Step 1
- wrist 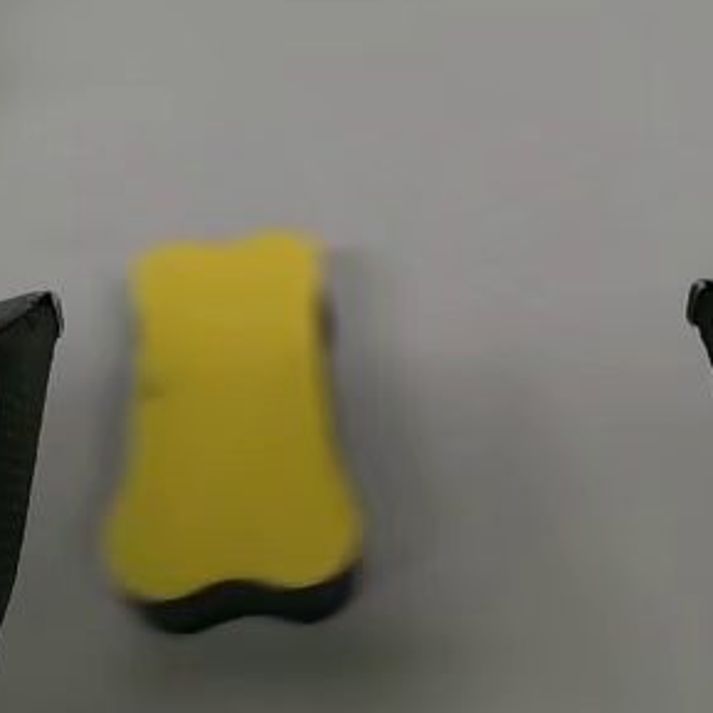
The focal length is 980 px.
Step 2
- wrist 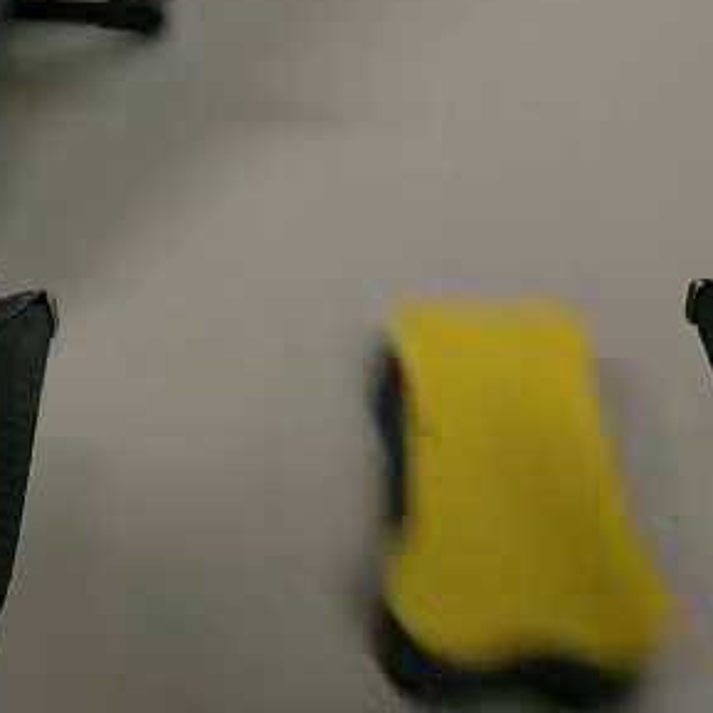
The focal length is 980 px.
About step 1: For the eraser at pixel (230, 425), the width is 3 centimetres.
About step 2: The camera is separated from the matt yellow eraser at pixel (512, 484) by 16 centimetres.
